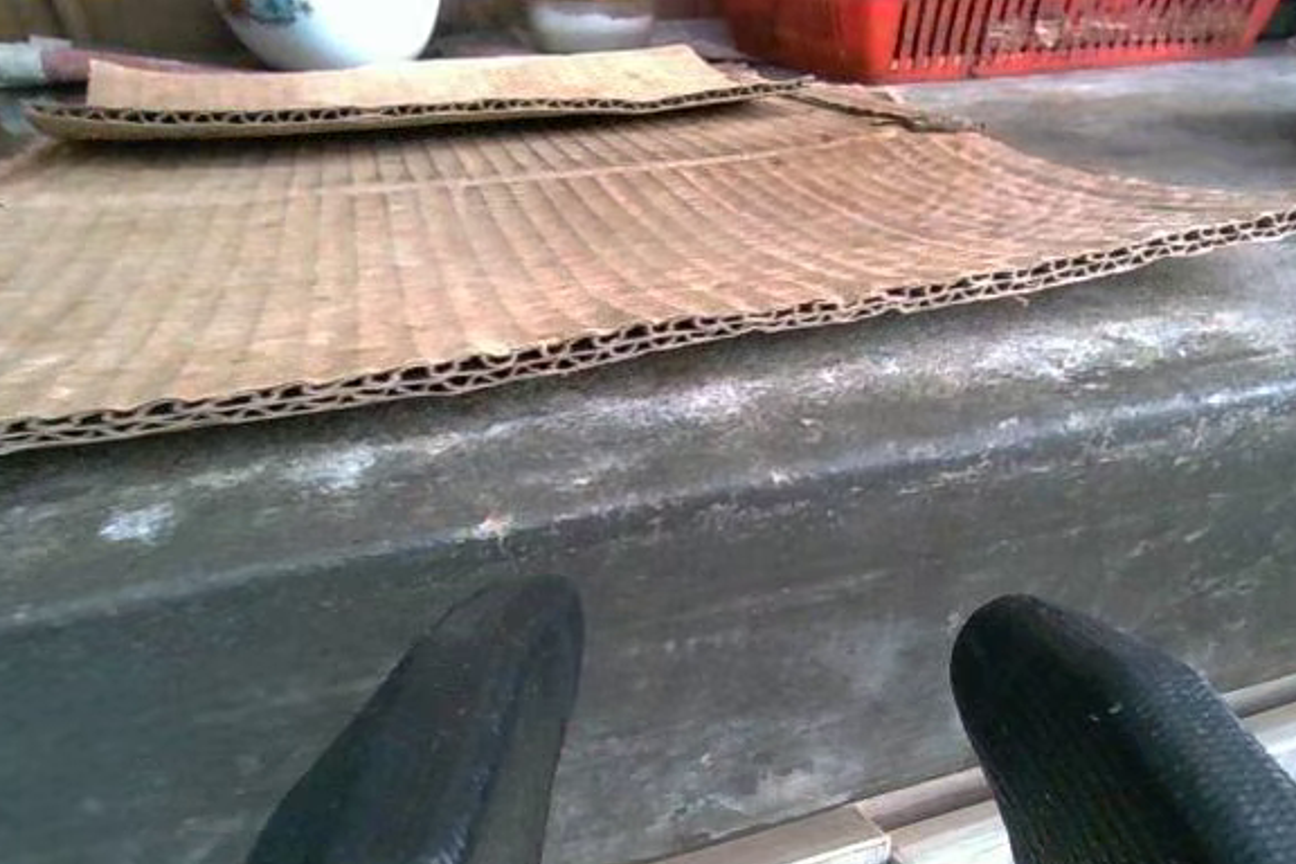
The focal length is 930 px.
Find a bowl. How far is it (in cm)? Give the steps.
Pixel: (361, 41)
Edges: (237, 33), (430, 33)
Apparent size = 430 − 237 = 193 px
Physical size ≈ 9.5 cm
Distance = focal length × physical size ÷ apparent size = 930 × 9.5 ÷ 193 = 45.8 cm
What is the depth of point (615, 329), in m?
0.140
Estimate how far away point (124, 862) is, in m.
0.134
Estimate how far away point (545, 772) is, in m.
0.089
